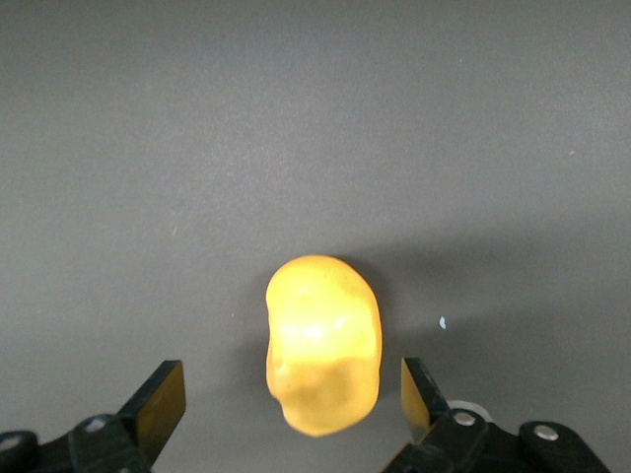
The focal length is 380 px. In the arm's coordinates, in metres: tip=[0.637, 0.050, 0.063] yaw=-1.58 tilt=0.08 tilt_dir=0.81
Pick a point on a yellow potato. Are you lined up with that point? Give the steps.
Yellow potato: at (325, 325)
Where the gripper would land: (300, 366)
Offset right in the picture ≈ 0.013 m
Offset up in the picture ≈ 0.020 m
Picture right, in the arm's axes = (cos(yaw), sin(yaw)) = (cos(-1.58), sin(-1.58)) = (-0.009, -1.000)
Picture up, in the arm's axes = (-sin(yaw), cos(yaw)) = (1.000, -0.009)
Move = offset right * picture right + offset up * picture up = 0.013 * (-0.009, -1.000) + 0.020 * (1.000, -0.009) = (0.020, -0.013) m
Goal = tip + move = (0.637, 0.050) + (0.020, -0.013) = (0.657, 0.037) m
Length of the move = sqrt(0.020^2 + (-0.013)^2) = 0.024 m
Lined up (within 0.02 m)? 0.024 >= 0.02, so no
